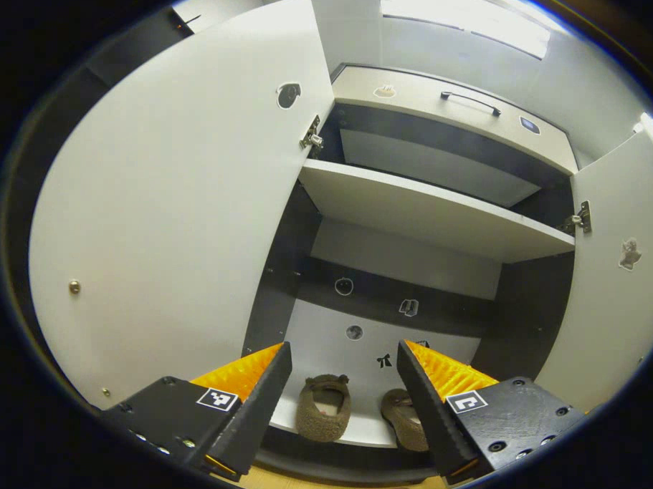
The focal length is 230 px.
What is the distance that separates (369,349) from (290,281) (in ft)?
0.900

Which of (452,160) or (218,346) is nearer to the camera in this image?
(218,346)

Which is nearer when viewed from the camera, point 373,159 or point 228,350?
point 228,350

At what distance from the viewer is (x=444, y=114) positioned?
0.262m

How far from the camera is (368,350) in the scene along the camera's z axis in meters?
0.498

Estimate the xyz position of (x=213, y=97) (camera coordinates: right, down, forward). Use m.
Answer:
(-0.082, -0.113, 0.111)

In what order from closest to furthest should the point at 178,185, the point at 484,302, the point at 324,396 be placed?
the point at 178,185 < the point at 324,396 < the point at 484,302

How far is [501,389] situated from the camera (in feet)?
0.184

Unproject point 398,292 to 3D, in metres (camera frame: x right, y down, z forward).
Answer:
(0.168, 0.130, 0.512)

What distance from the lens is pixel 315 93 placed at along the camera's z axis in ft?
0.791

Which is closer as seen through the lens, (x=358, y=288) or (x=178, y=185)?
(x=178, y=185)

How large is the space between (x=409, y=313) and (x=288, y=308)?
0.935 feet

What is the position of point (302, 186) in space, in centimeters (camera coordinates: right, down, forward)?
(-4.0, -10.6, 35.7)

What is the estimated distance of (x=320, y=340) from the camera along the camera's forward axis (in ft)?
1.691

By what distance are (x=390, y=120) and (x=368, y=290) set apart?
0.413 meters

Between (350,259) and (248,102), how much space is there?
1.462ft

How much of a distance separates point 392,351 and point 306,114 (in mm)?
575

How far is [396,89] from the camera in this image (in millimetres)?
280

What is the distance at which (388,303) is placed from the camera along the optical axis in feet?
1.674

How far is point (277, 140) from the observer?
8.53 inches

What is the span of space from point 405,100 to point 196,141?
0.313m

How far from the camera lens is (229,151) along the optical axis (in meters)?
0.158

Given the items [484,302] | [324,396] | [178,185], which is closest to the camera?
[178,185]
